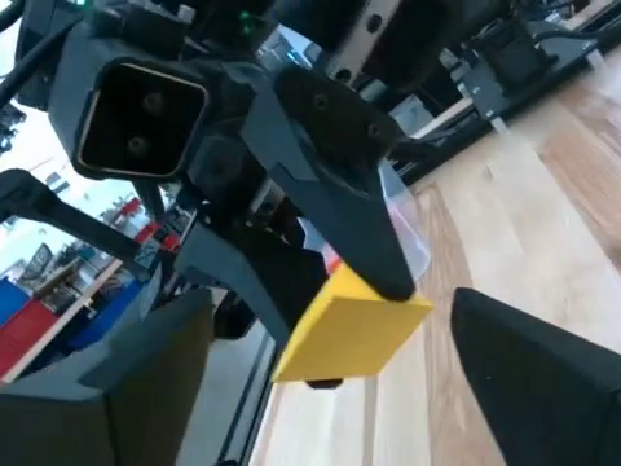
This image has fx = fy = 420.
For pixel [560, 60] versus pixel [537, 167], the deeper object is pixel [560, 60].
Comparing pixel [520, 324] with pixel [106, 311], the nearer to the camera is pixel [520, 324].
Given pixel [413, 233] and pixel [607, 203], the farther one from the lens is pixel [413, 233].
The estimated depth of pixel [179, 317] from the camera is 3.4 inches.
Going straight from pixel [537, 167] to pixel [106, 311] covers 120.3 inches.
